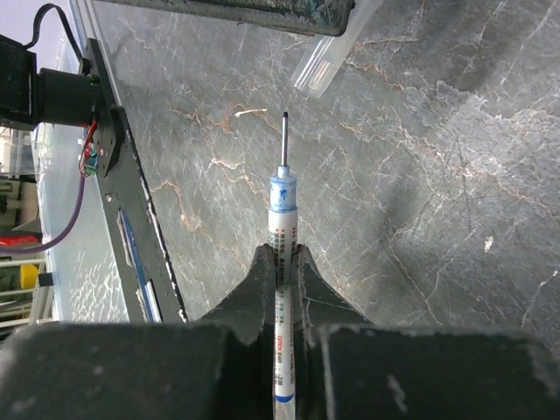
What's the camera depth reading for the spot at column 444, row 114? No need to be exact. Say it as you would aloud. fourteen centimetres
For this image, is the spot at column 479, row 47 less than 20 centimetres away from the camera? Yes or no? yes
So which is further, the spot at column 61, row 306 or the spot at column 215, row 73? the spot at column 61, row 306
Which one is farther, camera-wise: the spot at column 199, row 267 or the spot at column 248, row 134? the spot at column 199, row 267
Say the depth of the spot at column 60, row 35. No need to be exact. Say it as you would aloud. sixty-nine centimetres
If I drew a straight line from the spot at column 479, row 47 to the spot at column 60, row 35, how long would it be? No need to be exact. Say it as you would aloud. seventy-seven centimetres
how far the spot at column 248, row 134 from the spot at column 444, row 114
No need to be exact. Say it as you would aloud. thirteen centimetres
